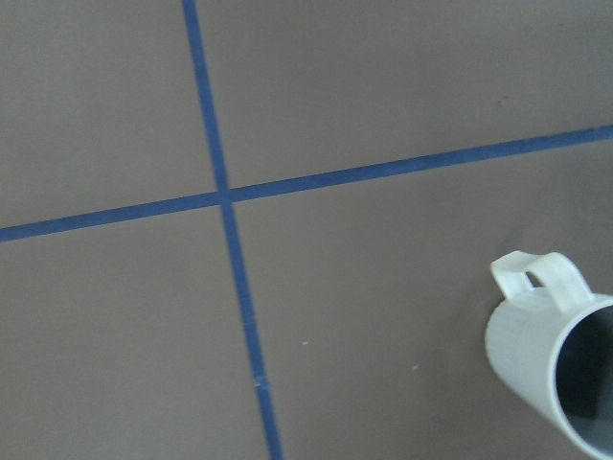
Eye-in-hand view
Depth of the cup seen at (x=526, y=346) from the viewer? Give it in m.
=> 0.273 meters.
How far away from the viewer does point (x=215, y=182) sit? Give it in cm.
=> 31.7 centimeters.
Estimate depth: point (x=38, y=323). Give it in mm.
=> 320 millimeters.
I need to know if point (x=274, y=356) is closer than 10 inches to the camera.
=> No.
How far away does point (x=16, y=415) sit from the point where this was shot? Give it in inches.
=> 12.6 inches.
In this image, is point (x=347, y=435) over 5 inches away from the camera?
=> Yes.
